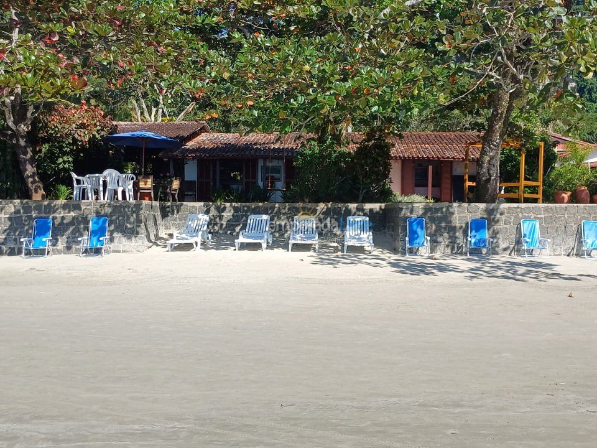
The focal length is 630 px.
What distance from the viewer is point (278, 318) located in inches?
337

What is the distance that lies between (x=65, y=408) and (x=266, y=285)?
250 inches

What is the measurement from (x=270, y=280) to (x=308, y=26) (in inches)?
319

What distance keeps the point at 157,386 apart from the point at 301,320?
122 inches

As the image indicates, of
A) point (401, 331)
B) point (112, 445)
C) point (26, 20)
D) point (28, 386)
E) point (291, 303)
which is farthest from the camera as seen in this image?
point (26, 20)

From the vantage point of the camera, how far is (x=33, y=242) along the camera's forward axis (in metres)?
14.9

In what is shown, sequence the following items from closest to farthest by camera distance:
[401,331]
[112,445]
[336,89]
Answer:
[112,445], [401,331], [336,89]

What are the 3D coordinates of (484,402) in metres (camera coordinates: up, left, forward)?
(-1.52, -1.58, 5.27)

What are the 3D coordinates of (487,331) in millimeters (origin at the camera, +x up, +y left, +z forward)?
(-1357, -2396, 7857)

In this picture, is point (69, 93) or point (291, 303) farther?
point (69, 93)

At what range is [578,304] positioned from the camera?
9.56m

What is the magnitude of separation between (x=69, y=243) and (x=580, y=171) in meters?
17.3

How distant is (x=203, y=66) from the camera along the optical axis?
16.1m

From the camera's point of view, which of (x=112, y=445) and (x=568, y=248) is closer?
(x=112, y=445)

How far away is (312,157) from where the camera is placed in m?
18.8

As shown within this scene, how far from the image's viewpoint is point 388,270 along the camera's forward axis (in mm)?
12757

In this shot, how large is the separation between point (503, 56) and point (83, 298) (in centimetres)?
908

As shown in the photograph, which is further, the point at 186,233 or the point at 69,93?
the point at 186,233

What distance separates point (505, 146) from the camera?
1872 cm

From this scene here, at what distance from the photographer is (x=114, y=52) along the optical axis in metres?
14.0

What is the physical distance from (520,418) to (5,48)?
12.3m

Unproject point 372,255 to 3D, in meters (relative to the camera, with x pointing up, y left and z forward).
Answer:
(-0.74, -1.75, 14.70)

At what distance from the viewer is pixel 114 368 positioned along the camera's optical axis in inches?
246
